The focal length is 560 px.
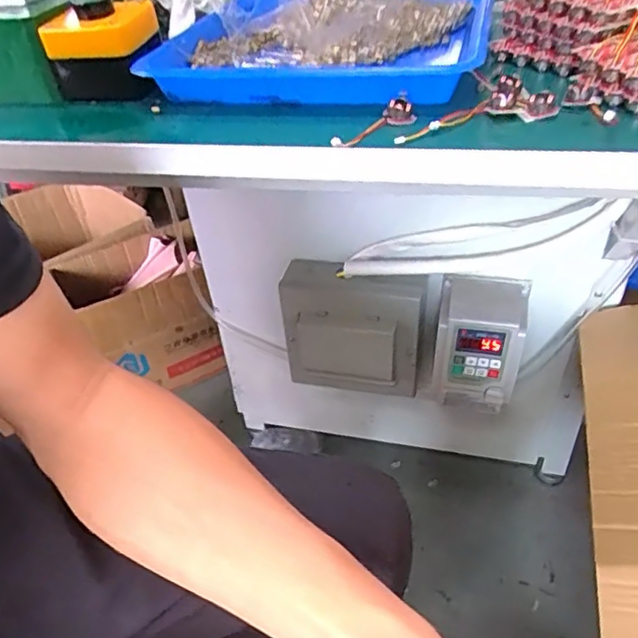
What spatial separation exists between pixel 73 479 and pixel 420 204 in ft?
1.691

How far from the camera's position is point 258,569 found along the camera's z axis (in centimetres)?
26.1

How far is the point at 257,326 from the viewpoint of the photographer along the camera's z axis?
92.8 centimetres

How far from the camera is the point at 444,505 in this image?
988 millimetres

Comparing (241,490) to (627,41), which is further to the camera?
(627,41)

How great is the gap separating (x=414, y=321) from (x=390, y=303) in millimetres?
38

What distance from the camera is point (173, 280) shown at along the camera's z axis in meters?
1.133

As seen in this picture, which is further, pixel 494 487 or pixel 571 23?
pixel 494 487

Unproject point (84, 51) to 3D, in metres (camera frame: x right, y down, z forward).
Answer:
(-0.174, -0.197, 0.441)

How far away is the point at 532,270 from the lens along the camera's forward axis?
732mm

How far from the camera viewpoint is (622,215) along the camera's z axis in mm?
640

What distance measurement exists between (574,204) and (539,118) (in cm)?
31.4

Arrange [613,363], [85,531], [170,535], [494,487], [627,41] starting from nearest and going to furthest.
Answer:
1. [170,535]
2. [85,531]
3. [627,41]
4. [613,363]
5. [494,487]

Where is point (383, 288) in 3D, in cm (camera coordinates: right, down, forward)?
(8.6, -3.8, 75.4)

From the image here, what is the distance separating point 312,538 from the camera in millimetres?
266

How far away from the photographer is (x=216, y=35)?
1.767 ft

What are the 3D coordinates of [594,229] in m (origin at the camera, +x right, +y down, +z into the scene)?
(0.322, -0.103, 0.665)

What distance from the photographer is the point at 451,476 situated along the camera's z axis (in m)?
1.034

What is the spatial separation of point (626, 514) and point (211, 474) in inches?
15.84

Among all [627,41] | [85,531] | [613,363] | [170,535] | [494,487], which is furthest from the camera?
[494,487]

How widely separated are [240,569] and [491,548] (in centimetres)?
77.7

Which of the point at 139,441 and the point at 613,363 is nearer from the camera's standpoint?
the point at 139,441

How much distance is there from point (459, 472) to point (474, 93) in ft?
2.579
